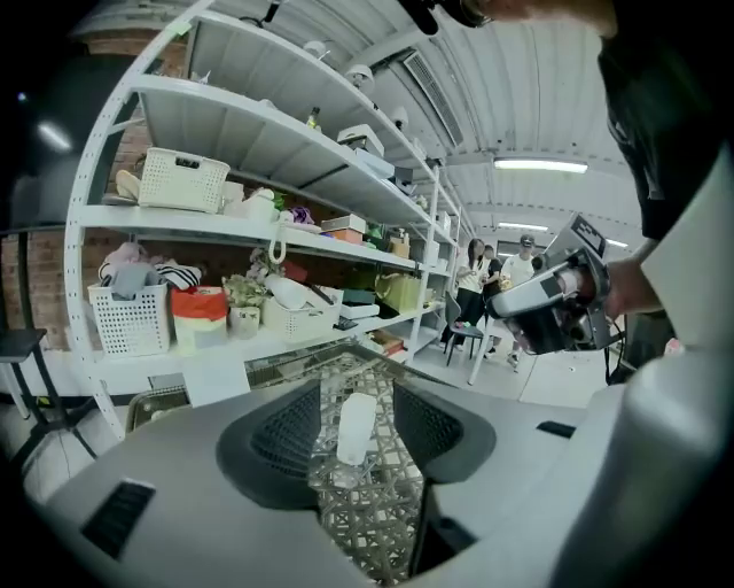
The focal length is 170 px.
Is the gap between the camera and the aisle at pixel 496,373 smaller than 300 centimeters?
yes
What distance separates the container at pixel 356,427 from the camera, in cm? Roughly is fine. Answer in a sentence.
The container at pixel 356,427 sits 19 centimeters from the camera.
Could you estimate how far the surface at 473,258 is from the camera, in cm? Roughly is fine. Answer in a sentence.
In this image, the depth of the surface at 473,258 is roughly 198 centimeters.
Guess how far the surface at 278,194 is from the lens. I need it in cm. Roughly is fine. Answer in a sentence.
Measured from the camera, the surface at 278,194 is 62 centimeters away.
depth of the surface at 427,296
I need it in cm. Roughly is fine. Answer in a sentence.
From the lens, the surface at 427,296 is about 174 centimeters away.
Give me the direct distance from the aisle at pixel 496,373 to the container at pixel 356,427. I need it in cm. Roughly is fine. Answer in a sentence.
The distance separating the aisle at pixel 496,373 and the container at pixel 356,427 is roughly 212 centimeters.
